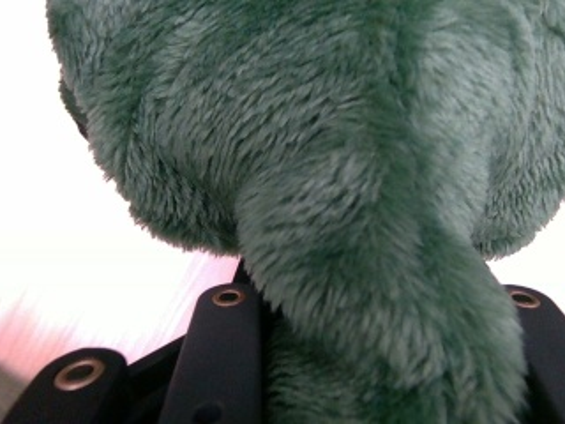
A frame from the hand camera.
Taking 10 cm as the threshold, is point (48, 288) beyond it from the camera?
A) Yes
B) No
A

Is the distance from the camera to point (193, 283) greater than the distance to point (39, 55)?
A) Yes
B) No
B

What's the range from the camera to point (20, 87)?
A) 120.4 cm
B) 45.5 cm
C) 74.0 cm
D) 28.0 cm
D

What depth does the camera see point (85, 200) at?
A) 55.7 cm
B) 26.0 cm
B

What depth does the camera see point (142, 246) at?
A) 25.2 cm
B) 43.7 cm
A

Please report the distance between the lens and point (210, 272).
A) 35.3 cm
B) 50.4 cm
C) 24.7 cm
C

